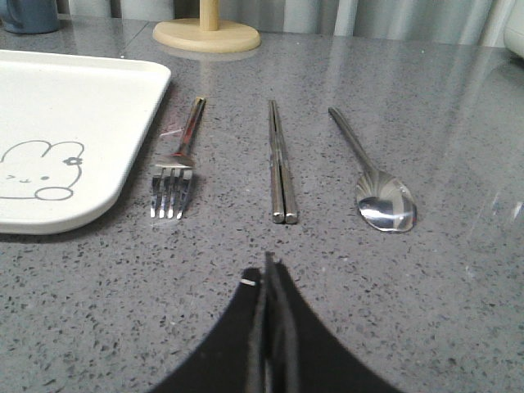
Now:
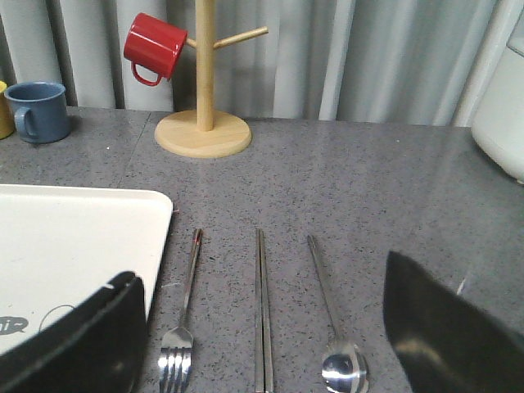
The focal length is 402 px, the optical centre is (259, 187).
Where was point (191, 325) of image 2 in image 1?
[192, 161]
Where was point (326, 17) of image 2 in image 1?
out of view
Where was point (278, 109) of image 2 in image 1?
[289, 25]
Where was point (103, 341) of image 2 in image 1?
on the gripper
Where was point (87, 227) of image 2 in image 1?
[70, 88]
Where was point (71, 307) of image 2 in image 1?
[46, 143]
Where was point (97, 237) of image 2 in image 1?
[82, 96]
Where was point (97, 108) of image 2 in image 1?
[90, 16]
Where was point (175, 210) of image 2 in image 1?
[174, 84]
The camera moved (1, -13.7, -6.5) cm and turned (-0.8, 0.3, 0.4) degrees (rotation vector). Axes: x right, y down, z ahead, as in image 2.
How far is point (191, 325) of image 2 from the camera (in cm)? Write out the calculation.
Match in image 1: (192, 161)
Lens distortion: small
With the camera's turn undone = (192, 161) rotated by (0.8, -0.3, -0.4) degrees = (190, 156)
Shift in y = 156 - 325 = -169 px
Pixels from centre = 156 - 187 = -31 px
Depth = (focal length * move down - pixels from centre * move ahead) / shift = (402 * (-13.7) - (-31) * (-6.5)) / (-169) = (-5507.4 - 201.5) / (-169) = -5708.9 / (-169) = 33.8 cm
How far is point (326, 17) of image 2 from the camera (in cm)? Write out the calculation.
Match in image 1: out of view, so can't triangulate
Depth by eye ~ 64.3 cm
